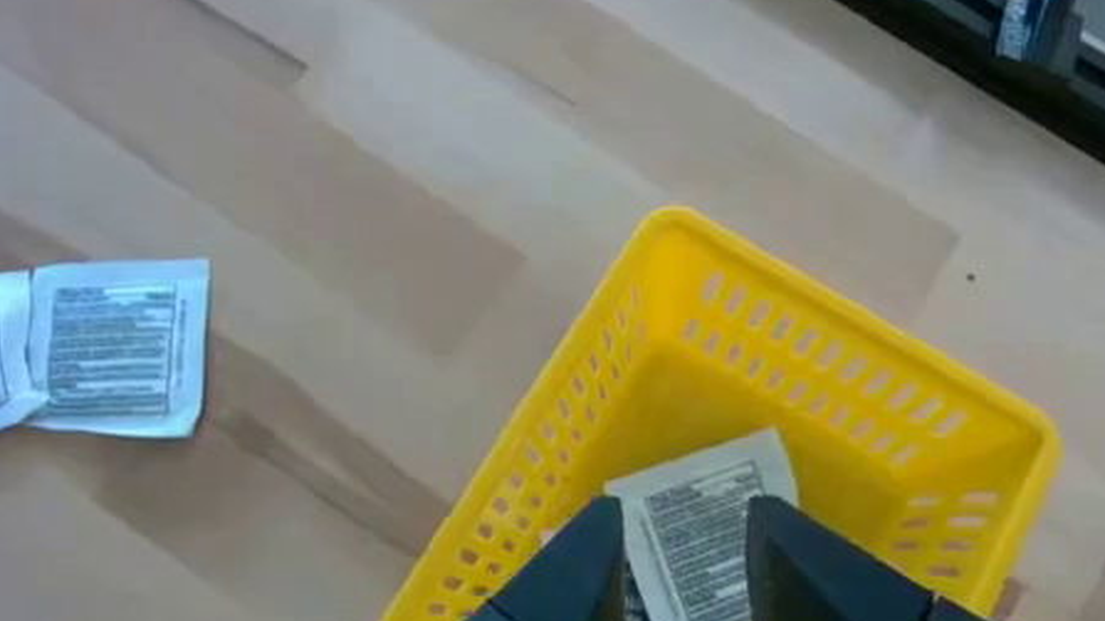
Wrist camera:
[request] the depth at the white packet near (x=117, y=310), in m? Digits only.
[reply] 0.239
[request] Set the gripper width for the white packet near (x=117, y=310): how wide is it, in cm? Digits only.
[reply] 5.0
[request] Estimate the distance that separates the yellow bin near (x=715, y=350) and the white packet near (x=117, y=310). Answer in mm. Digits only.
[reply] 178
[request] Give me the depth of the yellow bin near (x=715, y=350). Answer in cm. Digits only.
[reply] 23.4
